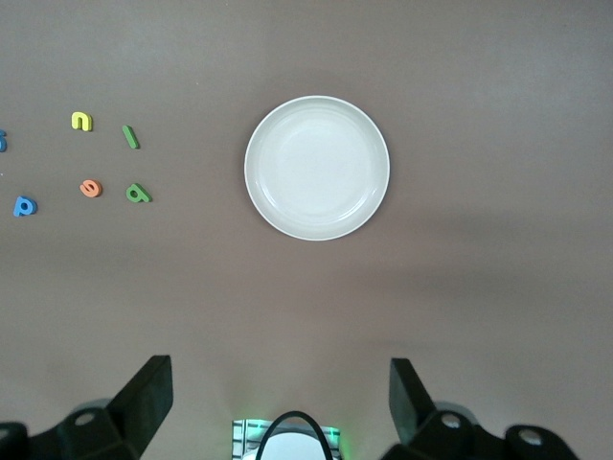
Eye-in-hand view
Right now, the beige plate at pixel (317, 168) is 390 mm from the gripper tips.
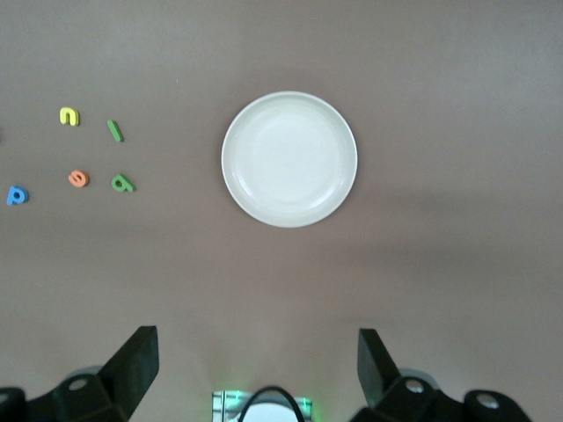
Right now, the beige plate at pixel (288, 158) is 378 mm from the gripper tips.
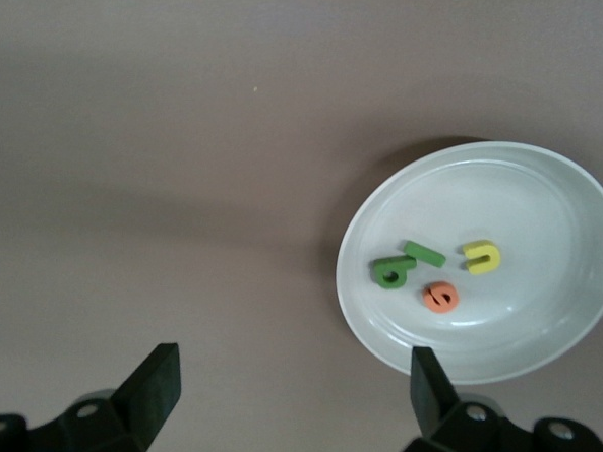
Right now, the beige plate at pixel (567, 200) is 215 mm from the gripper tips.
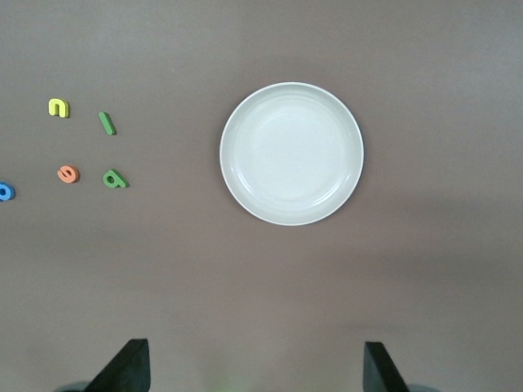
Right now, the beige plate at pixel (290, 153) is 388 mm from the gripper tips.
